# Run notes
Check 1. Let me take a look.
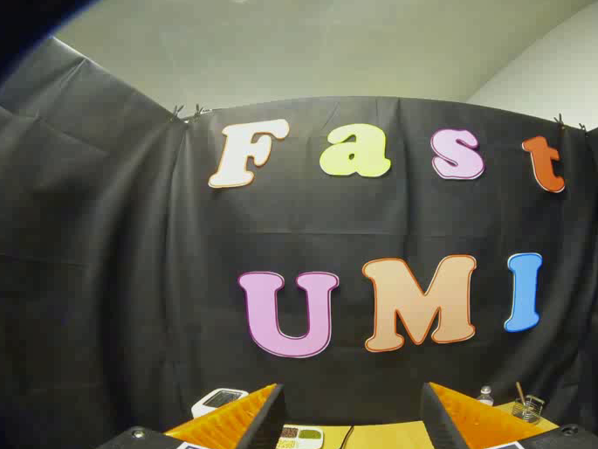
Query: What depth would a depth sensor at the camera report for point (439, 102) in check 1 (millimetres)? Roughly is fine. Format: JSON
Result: {"answer_mm": 849}
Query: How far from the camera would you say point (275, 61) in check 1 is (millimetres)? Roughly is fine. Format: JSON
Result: {"answer_mm": 1594}
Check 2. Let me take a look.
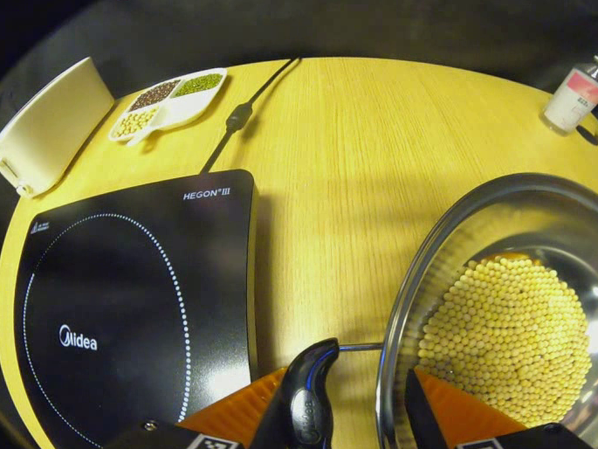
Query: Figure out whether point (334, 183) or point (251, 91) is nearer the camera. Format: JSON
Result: {"answer": "point (334, 183)"}
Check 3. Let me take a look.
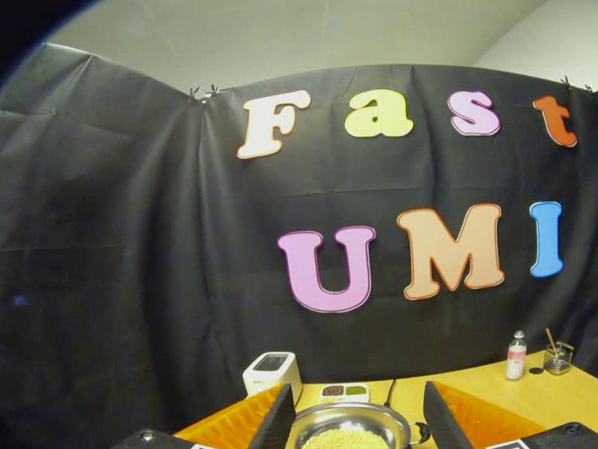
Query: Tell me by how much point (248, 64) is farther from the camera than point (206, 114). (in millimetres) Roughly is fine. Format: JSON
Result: {"answer_mm": 441}
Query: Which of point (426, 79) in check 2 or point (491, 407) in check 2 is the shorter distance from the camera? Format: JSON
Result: {"answer": "point (491, 407) in check 2"}
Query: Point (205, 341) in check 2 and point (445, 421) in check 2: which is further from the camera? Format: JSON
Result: {"answer": "point (205, 341) in check 2"}
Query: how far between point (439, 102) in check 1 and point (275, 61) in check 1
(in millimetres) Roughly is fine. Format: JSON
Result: {"answer_mm": 1251}
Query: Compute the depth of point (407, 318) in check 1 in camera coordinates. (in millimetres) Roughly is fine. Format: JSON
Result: {"answer_mm": 700}
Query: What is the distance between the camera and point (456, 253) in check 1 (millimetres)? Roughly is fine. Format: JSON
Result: {"answer_mm": 713}
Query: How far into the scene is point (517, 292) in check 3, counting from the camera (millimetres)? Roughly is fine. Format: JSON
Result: {"answer_mm": 678}
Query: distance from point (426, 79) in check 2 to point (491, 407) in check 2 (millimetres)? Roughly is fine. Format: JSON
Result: {"answer_mm": 416}
